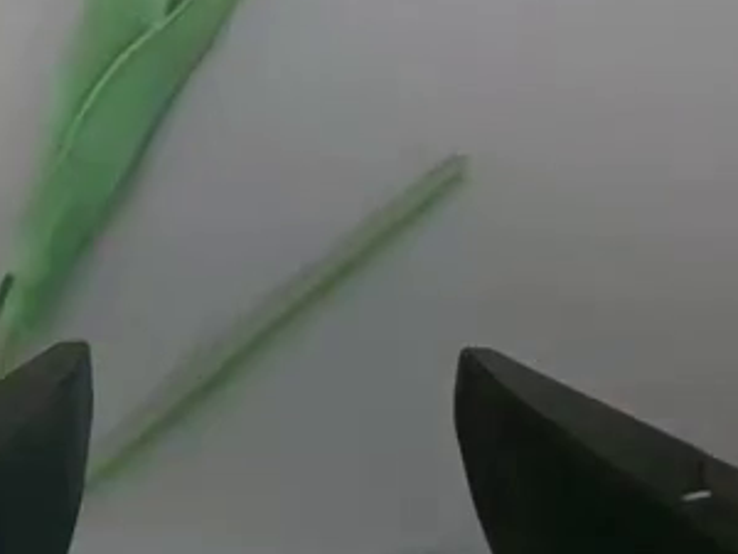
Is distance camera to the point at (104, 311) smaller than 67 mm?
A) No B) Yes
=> A)
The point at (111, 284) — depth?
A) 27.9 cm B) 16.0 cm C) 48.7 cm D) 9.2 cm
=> B)
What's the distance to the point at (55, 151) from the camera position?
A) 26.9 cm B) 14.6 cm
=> B)
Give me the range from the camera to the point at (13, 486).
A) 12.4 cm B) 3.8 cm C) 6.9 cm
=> C)
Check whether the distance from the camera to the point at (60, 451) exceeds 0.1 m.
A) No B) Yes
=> A)
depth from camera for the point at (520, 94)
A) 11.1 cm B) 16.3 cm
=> B)
